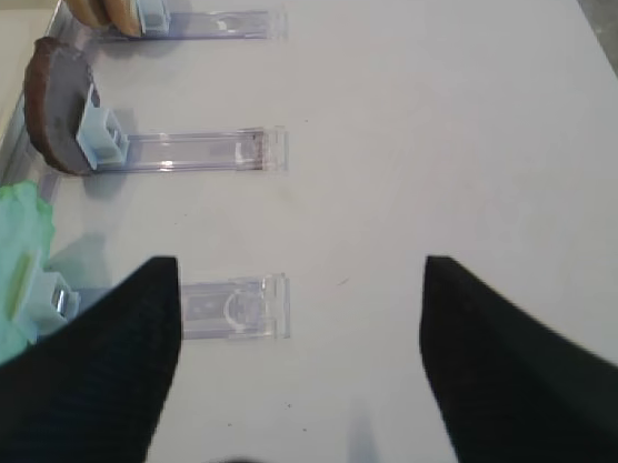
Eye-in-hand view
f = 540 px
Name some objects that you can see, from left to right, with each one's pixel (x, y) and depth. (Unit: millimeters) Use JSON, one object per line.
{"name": "clear plastic rail", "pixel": [250, 23], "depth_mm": 499}
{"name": "clear plastic rail", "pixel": [259, 307], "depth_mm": 333}
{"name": "clear plastic rail", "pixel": [260, 149], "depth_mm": 409}

